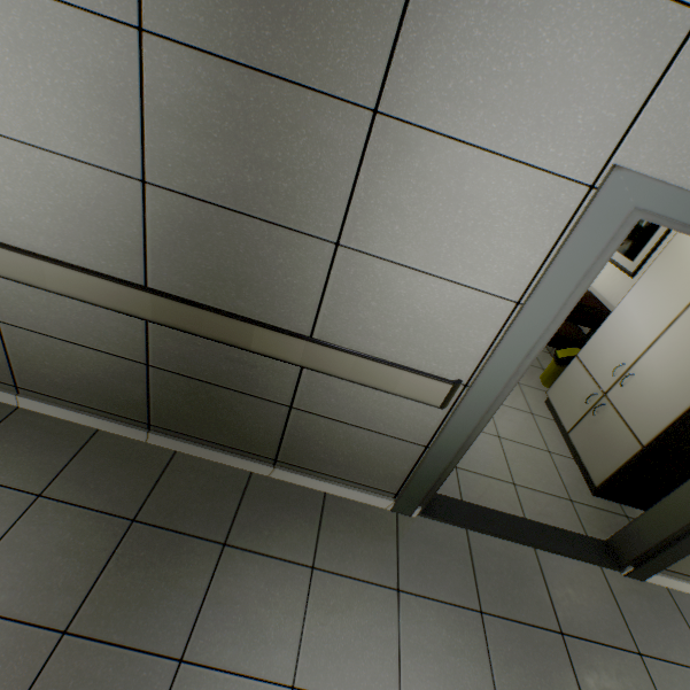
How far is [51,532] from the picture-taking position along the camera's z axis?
182 cm

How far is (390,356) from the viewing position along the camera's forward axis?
1.81 meters

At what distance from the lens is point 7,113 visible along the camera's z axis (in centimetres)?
138

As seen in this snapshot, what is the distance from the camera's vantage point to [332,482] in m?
2.39

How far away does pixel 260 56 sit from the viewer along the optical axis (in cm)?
120

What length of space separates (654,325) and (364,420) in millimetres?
2603

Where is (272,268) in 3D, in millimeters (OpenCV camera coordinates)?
(-320, -339, 1614)

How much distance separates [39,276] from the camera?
1.71 m

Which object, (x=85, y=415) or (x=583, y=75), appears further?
(x=85, y=415)

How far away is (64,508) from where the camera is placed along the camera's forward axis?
6.30ft

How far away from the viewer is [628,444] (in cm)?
288

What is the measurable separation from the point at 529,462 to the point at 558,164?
271cm

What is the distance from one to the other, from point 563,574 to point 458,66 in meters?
2.94

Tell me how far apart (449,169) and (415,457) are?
1562 mm

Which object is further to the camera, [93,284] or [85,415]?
[85,415]

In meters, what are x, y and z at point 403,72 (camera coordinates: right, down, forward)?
(0.19, -0.88, 1.19)

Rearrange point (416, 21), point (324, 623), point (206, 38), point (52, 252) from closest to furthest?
point (416, 21)
point (206, 38)
point (52, 252)
point (324, 623)

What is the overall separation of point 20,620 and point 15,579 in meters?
0.18

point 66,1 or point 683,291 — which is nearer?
point 66,1

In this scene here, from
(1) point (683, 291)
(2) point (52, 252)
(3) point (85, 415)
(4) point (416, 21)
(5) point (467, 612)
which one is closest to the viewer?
(4) point (416, 21)

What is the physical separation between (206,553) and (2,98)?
2175mm

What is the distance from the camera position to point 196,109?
131cm

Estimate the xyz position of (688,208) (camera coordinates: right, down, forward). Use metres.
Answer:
(1.20, -0.48, 1.30)
